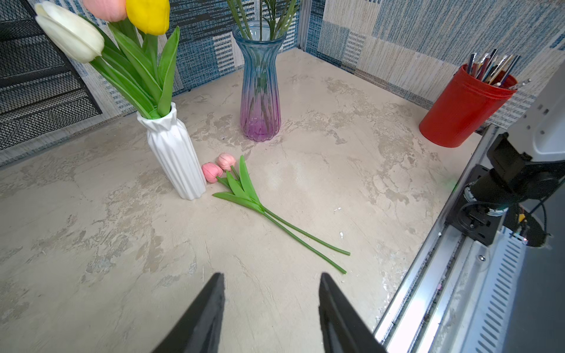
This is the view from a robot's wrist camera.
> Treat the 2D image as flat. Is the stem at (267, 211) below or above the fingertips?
The stem at (267, 211) appears above the fingertips in the 2D image.
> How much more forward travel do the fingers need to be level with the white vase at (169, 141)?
Projected onto the approach axis, the distance from the fingertips to the white vase at (169, 141) comes to 21.3 cm.
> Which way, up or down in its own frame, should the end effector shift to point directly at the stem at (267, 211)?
In the gripper's own frame, the vertical direction toward the stem at (267, 211) is down.
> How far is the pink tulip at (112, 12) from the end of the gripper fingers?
Right now, the pink tulip at (112, 12) is 23.6 cm from the gripper tips.
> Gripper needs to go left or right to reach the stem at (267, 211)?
Horizontally, the stem at (267, 211) is offset from the gripper to the left.
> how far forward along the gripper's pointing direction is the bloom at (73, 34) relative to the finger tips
The axial distance from the jaws to the bloom at (73, 34) is 12.9 cm.
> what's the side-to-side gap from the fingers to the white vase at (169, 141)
To line the gripper up with the white vase at (169, 141), it needs to move 15.1 cm left.
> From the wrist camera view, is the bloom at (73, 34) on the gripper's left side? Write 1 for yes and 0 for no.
1
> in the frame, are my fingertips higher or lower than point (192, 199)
The fingertips are lower in the frame.
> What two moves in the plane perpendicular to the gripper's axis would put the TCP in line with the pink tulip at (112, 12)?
The in-plane displacement from the gripper axis to the pink tulip at (112, 12) amounts to 13.7 cm left and 12.5 cm up.
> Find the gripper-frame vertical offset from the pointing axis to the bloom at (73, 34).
The up/down move of the end effector in its own frame that lines it up with the bloom at (73, 34) is 10.9 cm up.
